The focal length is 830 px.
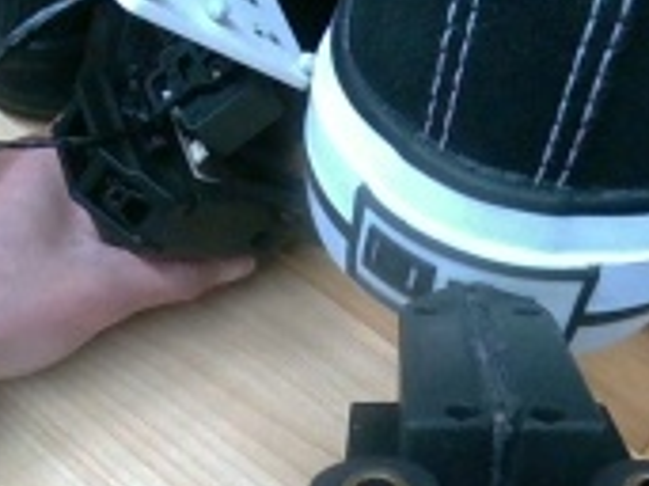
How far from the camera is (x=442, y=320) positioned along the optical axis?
0.360 ft

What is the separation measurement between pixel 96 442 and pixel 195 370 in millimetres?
49

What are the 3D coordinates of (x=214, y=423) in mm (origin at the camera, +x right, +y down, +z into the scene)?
(-44, 74, 336)

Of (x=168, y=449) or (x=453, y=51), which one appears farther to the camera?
(x=168, y=449)

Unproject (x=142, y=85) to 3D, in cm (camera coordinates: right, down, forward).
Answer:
(-6.0, -5.2, 28.7)

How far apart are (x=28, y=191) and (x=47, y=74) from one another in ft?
0.413

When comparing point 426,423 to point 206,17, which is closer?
point 426,423

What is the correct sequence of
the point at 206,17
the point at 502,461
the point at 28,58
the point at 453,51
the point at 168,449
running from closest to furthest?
the point at 502,461, the point at 453,51, the point at 206,17, the point at 168,449, the point at 28,58

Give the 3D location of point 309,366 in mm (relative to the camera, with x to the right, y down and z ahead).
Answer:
(-6, 53, 353)

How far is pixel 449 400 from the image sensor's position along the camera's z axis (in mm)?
82

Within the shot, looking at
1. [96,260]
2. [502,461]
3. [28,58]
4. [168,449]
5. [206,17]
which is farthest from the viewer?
[28,58]

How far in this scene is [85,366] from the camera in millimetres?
353

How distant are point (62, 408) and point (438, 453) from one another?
292 mm

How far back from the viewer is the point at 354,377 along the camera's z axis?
349 mm

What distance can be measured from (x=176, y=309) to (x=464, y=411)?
0.301 m

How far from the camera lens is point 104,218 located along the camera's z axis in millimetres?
288

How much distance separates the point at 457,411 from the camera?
81 mm

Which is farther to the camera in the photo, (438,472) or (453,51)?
(453,51)

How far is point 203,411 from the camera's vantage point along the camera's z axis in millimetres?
339

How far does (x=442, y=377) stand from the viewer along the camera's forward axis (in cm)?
8.7

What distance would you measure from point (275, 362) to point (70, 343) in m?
0.087

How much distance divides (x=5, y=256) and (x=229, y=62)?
0.340 feet

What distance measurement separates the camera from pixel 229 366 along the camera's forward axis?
353mm
